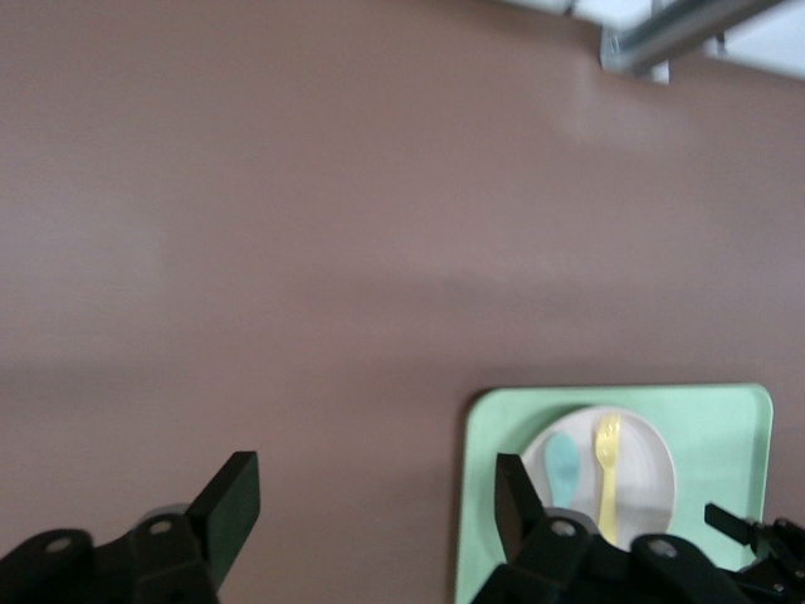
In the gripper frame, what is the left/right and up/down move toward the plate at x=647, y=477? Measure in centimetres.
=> Go 26.3 cm right and 14.6 cm down.
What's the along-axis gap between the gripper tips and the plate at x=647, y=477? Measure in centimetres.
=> Around 33.4 cm to go.
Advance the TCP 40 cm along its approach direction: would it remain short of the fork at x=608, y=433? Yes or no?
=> No
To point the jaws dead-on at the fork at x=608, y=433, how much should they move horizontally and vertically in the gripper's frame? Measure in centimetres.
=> Move 21.2 cm right and 9.2 cm down.
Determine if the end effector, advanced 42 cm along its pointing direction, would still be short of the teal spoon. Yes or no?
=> No
